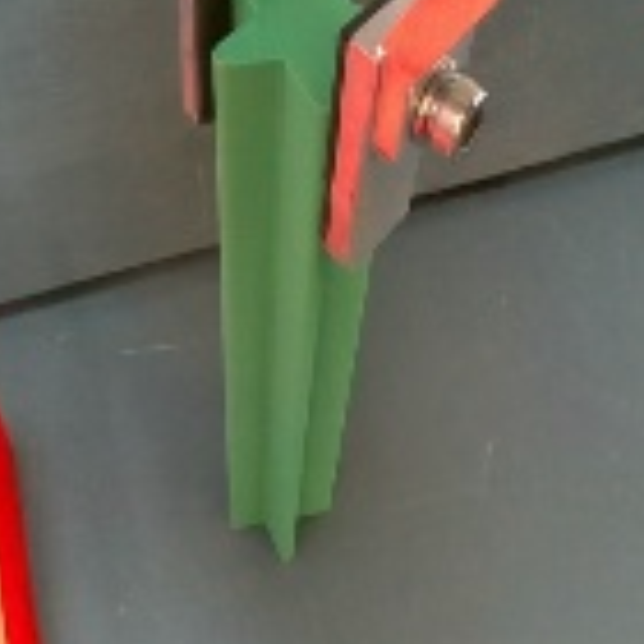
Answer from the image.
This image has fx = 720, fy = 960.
how much farther the spot at pixel (80, 296) is than the spot at pixel (287, 85):
5.9 inches
